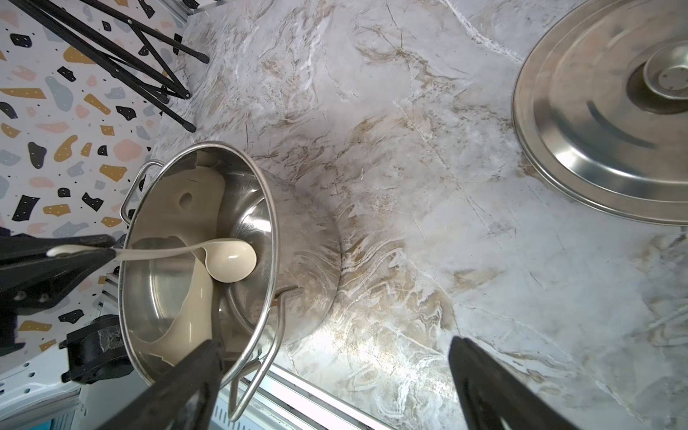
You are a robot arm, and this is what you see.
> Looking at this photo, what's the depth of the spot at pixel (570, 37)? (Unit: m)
0.292
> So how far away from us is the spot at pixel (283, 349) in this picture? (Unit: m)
0.392
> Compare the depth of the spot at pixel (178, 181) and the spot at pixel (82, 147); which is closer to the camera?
spot at pixel (178, 181)
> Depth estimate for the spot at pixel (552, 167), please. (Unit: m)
0.278
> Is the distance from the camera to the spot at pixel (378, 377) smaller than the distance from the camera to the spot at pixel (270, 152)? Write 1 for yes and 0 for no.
1
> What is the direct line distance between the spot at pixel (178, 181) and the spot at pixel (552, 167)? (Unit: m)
0.483
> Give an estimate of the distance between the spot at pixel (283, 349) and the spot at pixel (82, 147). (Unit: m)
0.667
